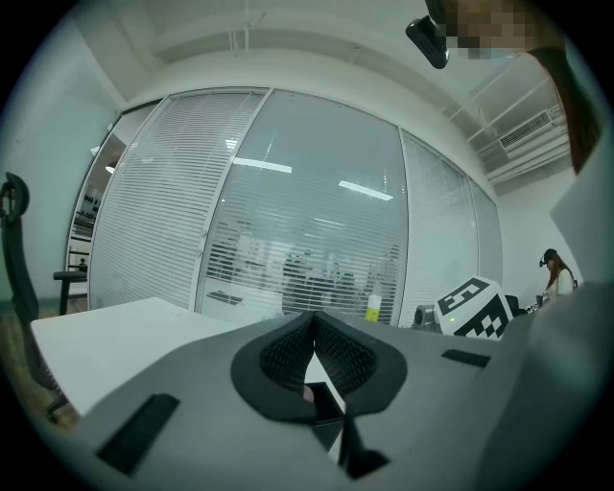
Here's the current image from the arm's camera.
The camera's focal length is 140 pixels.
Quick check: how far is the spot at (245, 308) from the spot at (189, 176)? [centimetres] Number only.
75.9
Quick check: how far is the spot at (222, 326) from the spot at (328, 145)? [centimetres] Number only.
110.1
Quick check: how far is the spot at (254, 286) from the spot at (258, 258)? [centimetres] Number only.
12.8
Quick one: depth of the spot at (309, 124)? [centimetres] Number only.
78.3
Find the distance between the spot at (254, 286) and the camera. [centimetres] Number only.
61.8
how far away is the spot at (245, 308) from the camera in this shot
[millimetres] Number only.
598
